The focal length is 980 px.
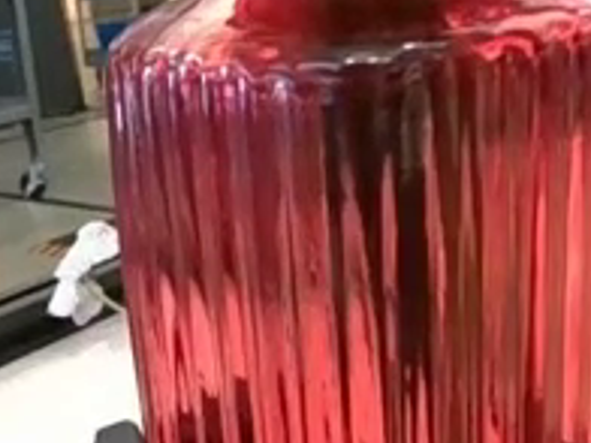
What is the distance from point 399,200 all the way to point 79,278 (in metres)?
0.268

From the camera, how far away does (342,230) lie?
0.074 meters

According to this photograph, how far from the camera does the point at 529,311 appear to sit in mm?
77

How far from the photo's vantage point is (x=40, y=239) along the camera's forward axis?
3.427 meters

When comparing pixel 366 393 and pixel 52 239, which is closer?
pixel 366 393

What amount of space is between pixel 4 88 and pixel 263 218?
429.6 centimetres

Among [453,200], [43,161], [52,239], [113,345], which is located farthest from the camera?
[43,161]

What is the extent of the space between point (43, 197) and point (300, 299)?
400.8cm

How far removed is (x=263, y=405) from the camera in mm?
79

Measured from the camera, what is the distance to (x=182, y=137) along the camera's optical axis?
7.7 centimetres

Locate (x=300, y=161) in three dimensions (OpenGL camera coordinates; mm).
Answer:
(0, 4, -73)

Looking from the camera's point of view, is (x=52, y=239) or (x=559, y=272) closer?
(x=559, y=272)

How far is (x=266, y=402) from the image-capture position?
0.258 feet

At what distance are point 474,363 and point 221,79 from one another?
2.9 cm

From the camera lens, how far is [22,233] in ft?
11.572

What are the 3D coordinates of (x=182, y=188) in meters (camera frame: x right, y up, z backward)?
(-0.009, 0.003, -0.078)

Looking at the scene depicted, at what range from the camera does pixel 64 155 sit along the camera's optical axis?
460.5 centimetres

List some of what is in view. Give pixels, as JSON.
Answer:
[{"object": "ribbed red glass vase", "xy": [387, 326]}]
